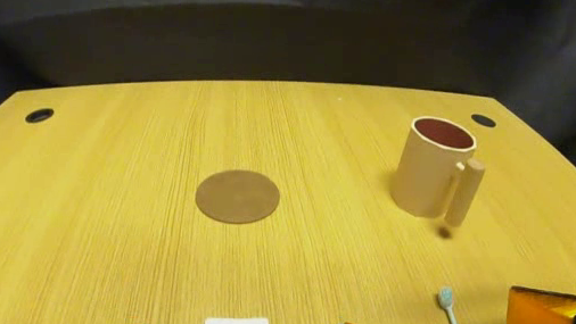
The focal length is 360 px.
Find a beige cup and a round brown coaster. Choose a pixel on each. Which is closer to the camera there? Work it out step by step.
Beige cup: pixel (441, 172), depth: about 32.7 cm
Round brown coaster: pixel (238, 197), depth: about 39.4 cm
Depths: 32.7 < 39.4
Closer to the camera: beige cup
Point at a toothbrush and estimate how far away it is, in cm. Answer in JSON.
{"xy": [446, 293], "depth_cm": 27.4}
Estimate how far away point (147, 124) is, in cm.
54.8
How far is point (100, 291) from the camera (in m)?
0.276
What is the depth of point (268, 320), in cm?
26.3
